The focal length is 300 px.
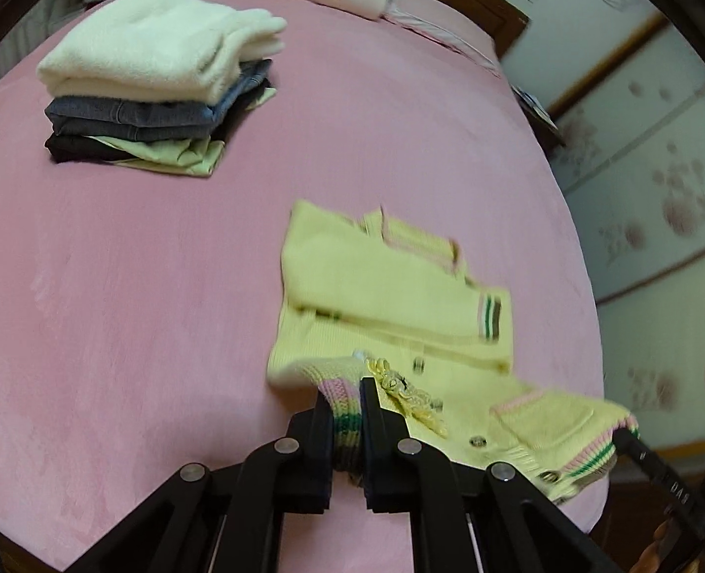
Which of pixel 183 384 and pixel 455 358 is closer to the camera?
pixel 183 384

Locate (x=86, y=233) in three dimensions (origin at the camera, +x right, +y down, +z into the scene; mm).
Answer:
(-281, -65, 229)

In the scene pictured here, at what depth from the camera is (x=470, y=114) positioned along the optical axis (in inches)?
27.76

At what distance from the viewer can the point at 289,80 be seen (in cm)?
45.3

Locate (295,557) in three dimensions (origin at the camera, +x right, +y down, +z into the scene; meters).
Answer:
(-0.048, 0.240, 0.188)

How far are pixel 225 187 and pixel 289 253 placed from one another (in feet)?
0.382

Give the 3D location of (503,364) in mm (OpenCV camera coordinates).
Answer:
(206, 102, 369)

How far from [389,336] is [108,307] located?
0.291m

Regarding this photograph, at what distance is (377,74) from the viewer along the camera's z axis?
58.5 cm

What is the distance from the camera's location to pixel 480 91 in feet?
2.867

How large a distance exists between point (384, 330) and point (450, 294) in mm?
114

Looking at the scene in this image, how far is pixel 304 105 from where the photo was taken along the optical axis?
1.427ft

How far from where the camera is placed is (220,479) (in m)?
0.061

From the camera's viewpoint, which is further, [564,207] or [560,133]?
[560,133]

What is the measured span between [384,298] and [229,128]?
0.297 meters

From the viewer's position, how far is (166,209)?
28.0 centimetres

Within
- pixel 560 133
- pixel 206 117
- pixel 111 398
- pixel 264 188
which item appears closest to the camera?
pixel 111 398

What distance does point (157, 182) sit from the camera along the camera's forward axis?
286mm

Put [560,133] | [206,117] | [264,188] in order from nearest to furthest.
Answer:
[206,117], [264,188], [560,133]

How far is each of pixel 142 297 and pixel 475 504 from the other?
11.59 inches

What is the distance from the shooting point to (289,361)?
265 millimetres

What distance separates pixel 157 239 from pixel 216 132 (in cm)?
16.1

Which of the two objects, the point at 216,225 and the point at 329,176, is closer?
the point at 216,225
